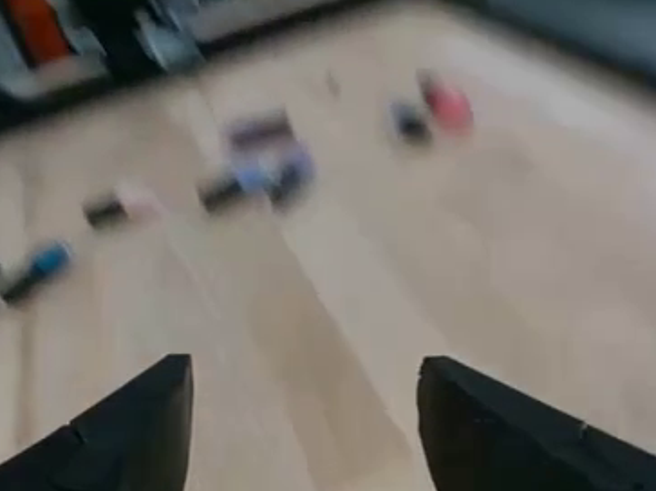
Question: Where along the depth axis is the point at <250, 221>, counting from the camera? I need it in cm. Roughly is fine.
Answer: 44

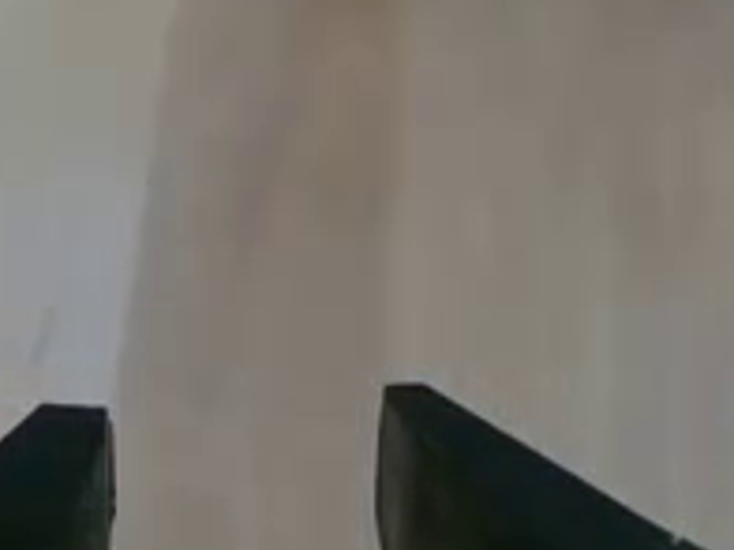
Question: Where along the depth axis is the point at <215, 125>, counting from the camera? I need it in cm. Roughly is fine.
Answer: 24

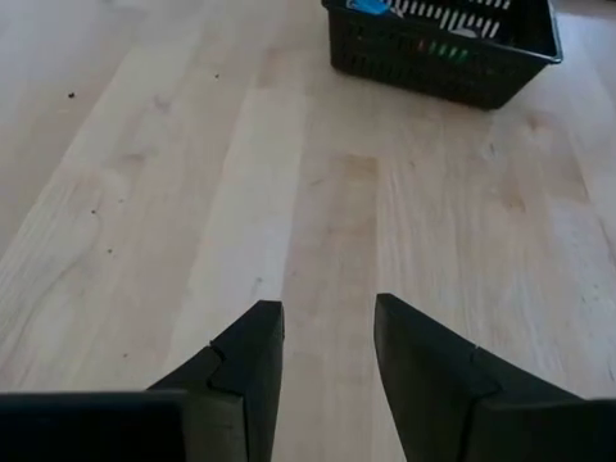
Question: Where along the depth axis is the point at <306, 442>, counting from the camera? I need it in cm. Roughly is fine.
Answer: 17

